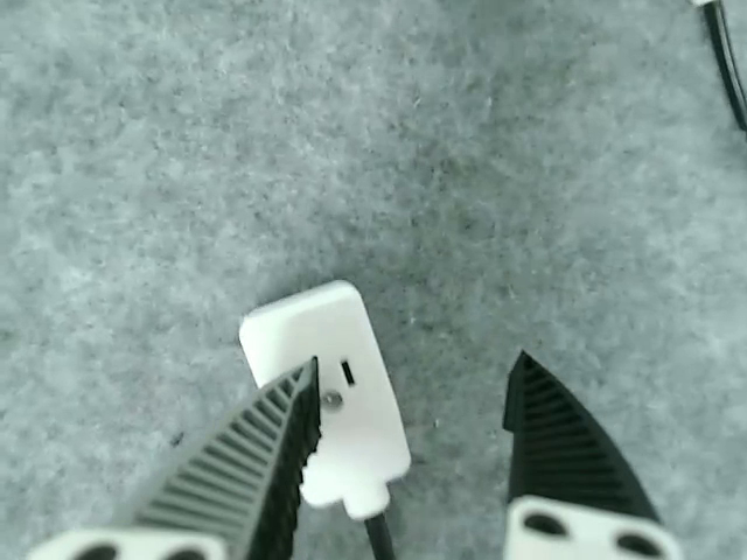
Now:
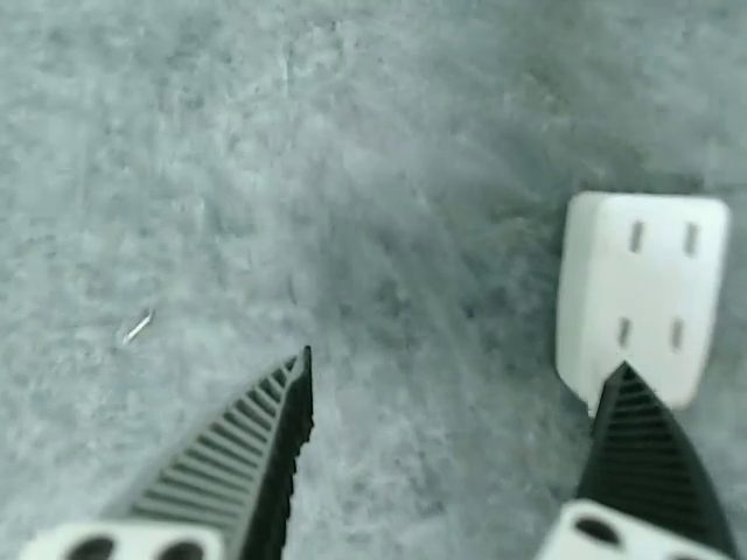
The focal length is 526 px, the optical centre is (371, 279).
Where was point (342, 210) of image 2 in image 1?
[54, 325]
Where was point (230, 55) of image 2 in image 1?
out of view
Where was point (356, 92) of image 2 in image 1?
[74, 211]
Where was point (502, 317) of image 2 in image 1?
hidden
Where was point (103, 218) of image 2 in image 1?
out of view
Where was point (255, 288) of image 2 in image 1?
out of view
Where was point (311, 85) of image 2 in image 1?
[26, 200]
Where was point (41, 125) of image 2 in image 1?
out of view
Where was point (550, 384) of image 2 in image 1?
hidden
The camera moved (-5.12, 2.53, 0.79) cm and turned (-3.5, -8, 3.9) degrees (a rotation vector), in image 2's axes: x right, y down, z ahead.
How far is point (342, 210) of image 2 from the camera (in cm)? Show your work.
In image 1: (54, 325)
Lens distortion: small
With the camera's turn undone = (54, 325) rotated by (3.5, 8, -3.9) degrees = (150, 308)
Shift in x = 150 - 342 = -192 px
Pixels from centre = 150 - 371 = -221 px
Depth = (focal length * move right - pixels from centre * move ahead) / shift = (526 * (-5.12) - (-221) * 0.79) / (-192) = (-2693.12 - (-174.59)) / (-192) = -2518.53 / (-192) = 13.1 cm
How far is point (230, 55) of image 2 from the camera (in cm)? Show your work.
In image 1: out of view, so can't triangulate
Depth by eye: about 12.7 cm
